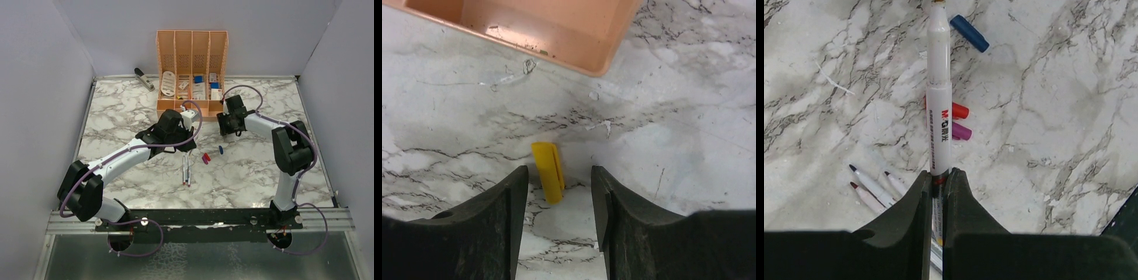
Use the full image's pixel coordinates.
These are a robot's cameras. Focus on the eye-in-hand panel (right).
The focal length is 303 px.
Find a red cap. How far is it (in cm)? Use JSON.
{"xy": [960, 111], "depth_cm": 27.3}
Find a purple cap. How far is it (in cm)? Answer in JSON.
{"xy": [962, 131], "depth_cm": 27.4}
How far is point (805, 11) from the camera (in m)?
0.240
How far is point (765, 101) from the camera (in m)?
0.232
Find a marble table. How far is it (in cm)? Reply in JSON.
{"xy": [1092, 105], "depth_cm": 33.4}
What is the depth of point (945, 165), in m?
0.132
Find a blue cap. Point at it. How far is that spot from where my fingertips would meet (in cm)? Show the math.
Where the fingertips would meet: at (941, 177), depth ≈ 14.9 cm
Blue cap: at (970, 34), depth ≈ 27.7 cm
Ahead = object depth − fingertip depth = 27.7 − 14.9 = 12.8 cm
Right of the fingertips ≈ 2.0 cm
Down from the fingertips ≈ -11.6 cm
Distance = √(ahead² + right² + down²) = √(12.8² + 2.0² + (-11.6)²) = 17.4 cm
